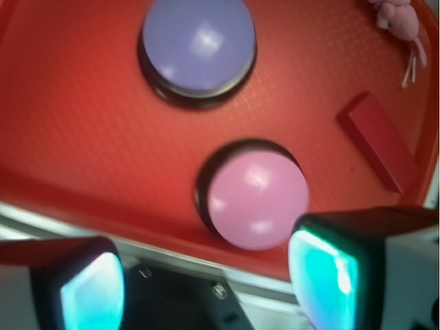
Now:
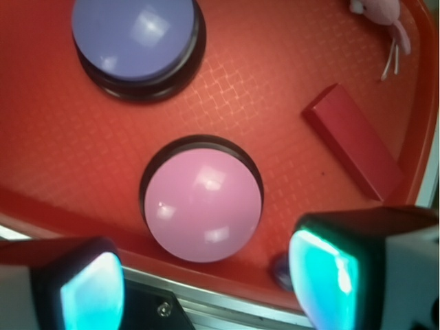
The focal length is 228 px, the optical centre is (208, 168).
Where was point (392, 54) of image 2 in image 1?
[411, 65]
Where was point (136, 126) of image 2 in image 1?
[191, 130]
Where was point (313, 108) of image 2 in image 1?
[349, 114]
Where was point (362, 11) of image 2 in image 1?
[387, 27]
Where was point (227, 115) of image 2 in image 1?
[272, 120]
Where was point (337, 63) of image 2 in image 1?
[366, 73]
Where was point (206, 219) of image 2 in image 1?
[263, 213]
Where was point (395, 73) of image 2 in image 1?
[413, 82]
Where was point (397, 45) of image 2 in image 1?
[414, 57]
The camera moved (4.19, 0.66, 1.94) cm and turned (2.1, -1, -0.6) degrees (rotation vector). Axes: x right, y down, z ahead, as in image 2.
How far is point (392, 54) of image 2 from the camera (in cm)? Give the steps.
In image 1: (411, 65)
Lens distortion: too large to triangulate
Depth by eye ≈ 17.1 cm
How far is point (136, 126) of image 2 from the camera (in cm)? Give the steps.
In image 1: (191, 130)
Lens distortion: small
Corrected for the turn = (191, 130) rotated by (-2.1, 1, 0.6) degrees = (195, 138)
Parallax in x = 195 - 136 = 59 px
Pixels from centre = 195 - 208 = -13 px
Depth = (focal length × move right - pixels from centre × move ahead) / parallax = (228 × 4.19 - (-13) × 1.94) / 59 = (955.32 - (-25.22)) / 59 = 980.54 / 59 = 16.6 cm
